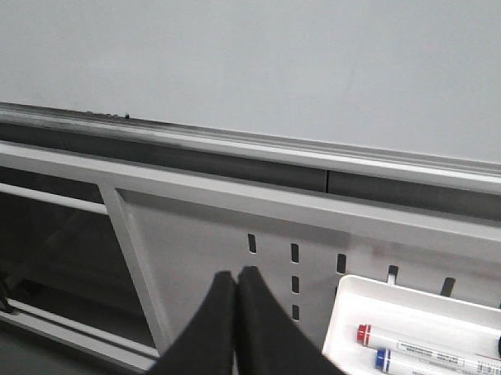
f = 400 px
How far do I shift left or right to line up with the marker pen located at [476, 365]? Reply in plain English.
Should be 6.8 inches right.

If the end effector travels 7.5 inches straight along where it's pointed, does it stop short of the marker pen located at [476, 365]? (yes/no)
No

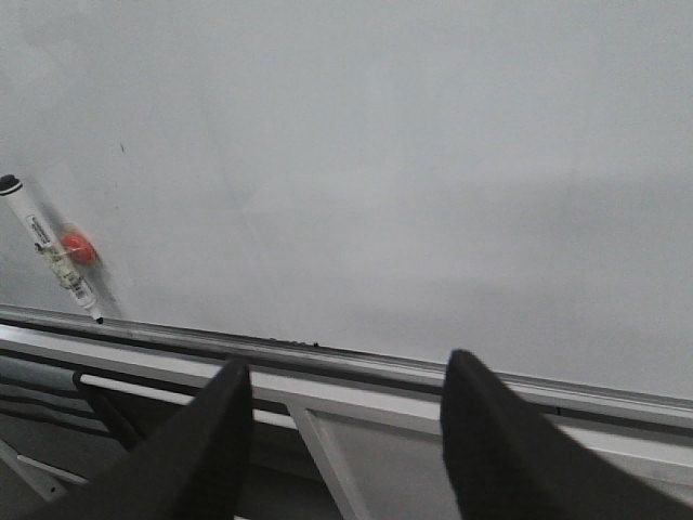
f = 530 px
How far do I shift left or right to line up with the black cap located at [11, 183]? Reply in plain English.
Should be 8.9 inches left.

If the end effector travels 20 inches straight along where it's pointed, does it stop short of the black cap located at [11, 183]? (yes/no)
No

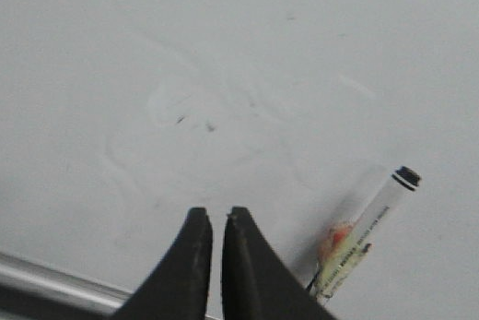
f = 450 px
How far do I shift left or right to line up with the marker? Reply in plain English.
Should be 3.1 inches right.

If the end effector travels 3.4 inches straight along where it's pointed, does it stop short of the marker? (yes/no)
Yes

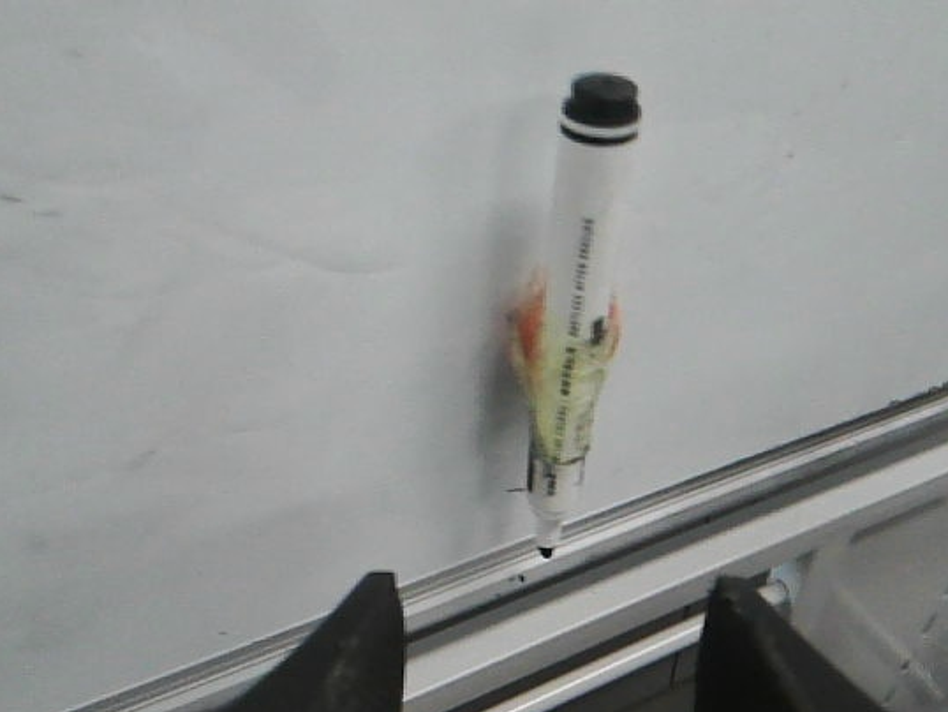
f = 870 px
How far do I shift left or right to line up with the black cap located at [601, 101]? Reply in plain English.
Should be 0.4 inches right.

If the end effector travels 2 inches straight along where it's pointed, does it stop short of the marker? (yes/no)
Yes

